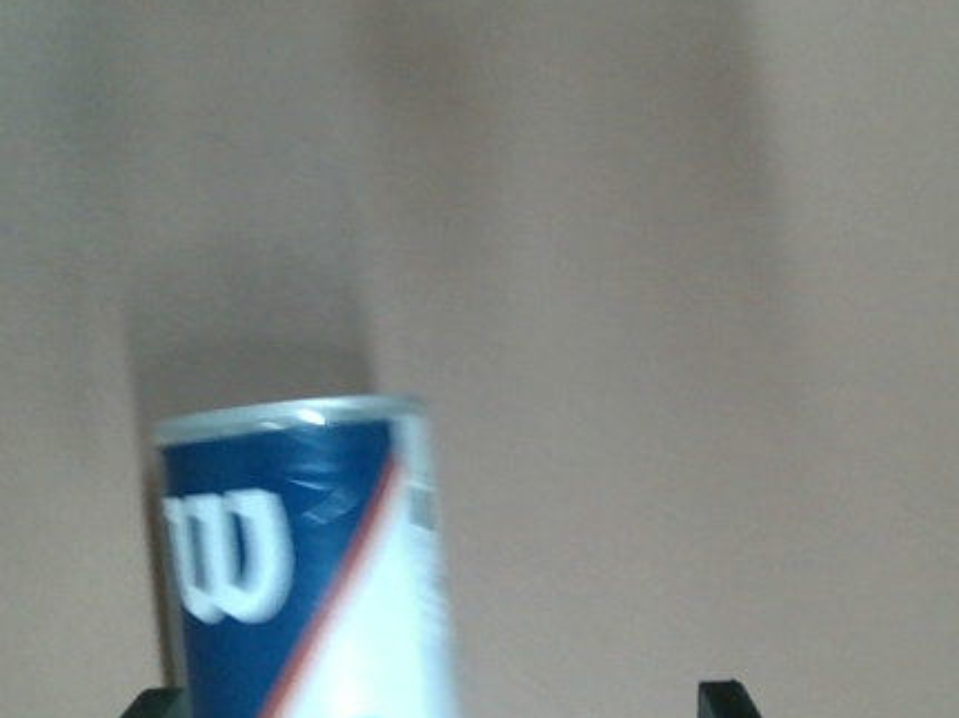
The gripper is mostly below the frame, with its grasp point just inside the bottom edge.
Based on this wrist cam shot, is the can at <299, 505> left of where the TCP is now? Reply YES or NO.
YES

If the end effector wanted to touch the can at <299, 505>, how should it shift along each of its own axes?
38 mm to the left / 25 mm up / 49 mm forward

